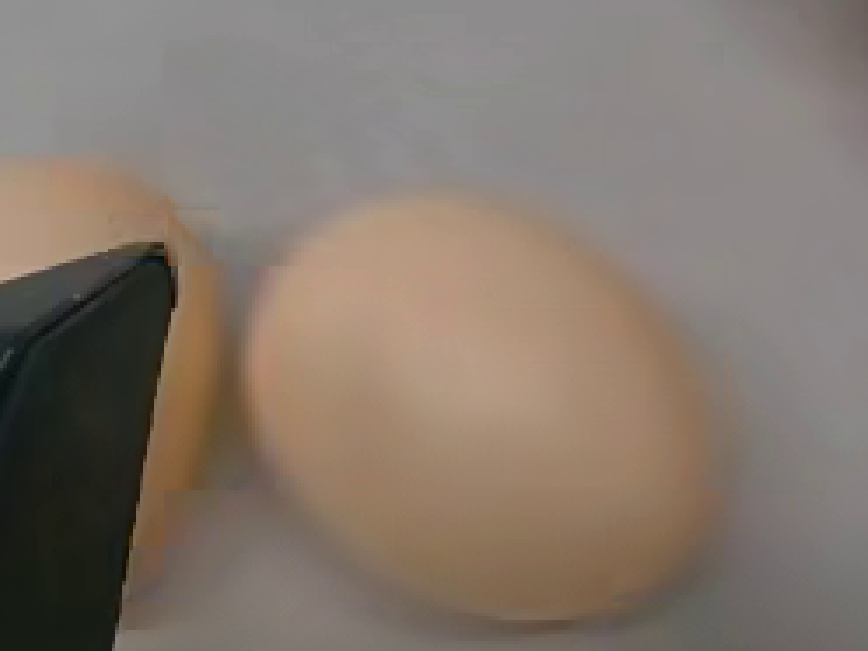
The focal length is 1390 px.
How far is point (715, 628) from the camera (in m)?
0.142
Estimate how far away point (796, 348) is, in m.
0.160
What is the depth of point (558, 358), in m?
0.126
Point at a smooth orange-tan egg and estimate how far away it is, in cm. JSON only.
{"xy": [481, 411], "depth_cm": 12.2}
